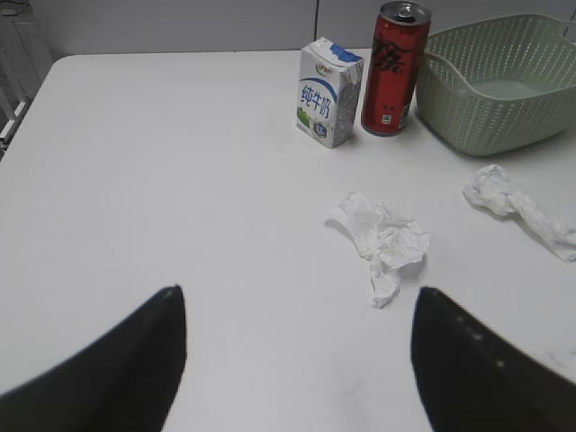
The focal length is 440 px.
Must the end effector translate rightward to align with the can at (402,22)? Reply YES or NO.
YES

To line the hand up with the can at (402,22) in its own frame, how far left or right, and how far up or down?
Go 11.0 centimetres right and 8.6 centimetres up.

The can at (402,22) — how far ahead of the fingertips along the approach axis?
39.1 centimetres from the fingertips.

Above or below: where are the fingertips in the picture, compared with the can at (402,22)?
The fingertips appear below the can at (402,22) in the picture.

